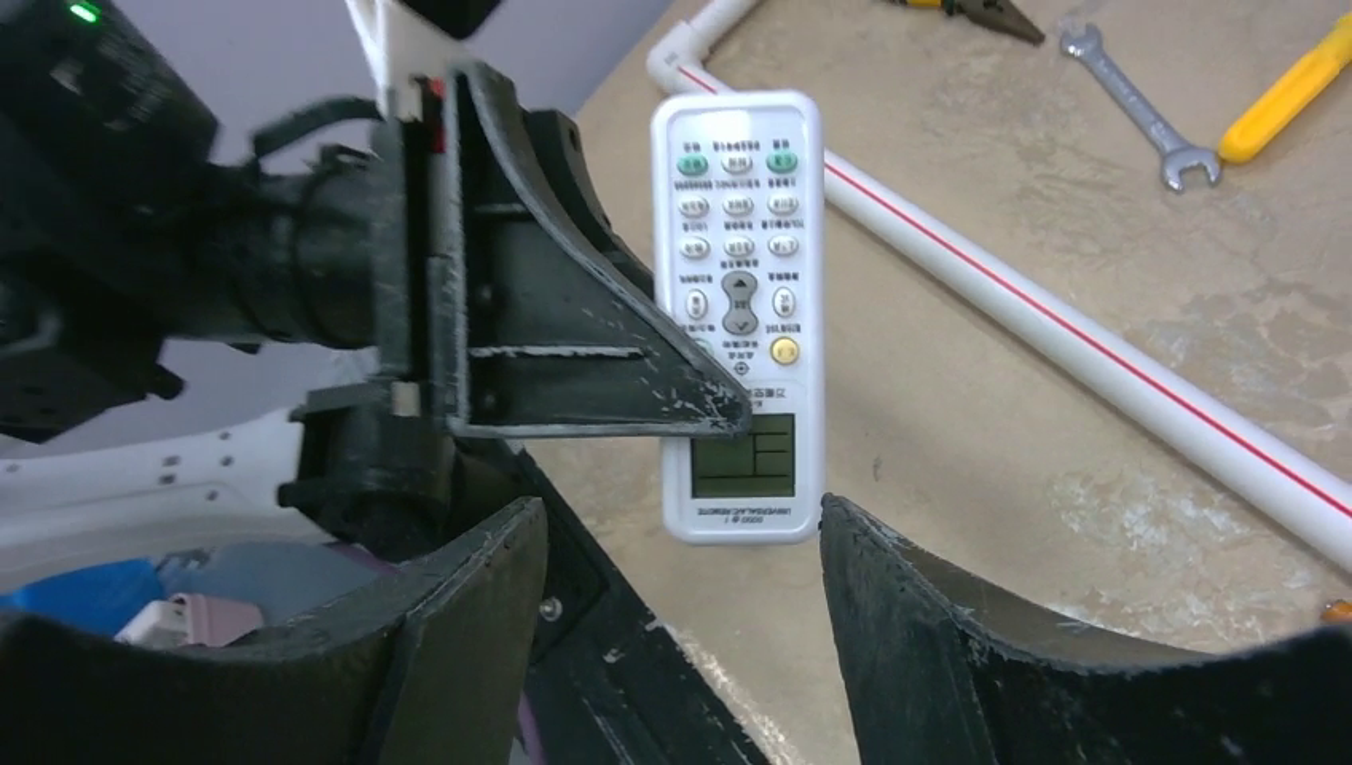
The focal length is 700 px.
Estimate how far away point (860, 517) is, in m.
0.121
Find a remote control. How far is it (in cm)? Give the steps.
Location: (738, 150)
Endpoints: (736, 93), (746, 544)
Size in the image = sqrt((746 - 736)**2 + (544 - 93)**2) = 451 px
Physical size ~ 12.8 cm
Distance from the camera = focal length * physical size / size in the image = 700 * 12.8 / 451 = 19.9 cm
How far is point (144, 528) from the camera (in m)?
0.349
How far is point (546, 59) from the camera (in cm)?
60.6
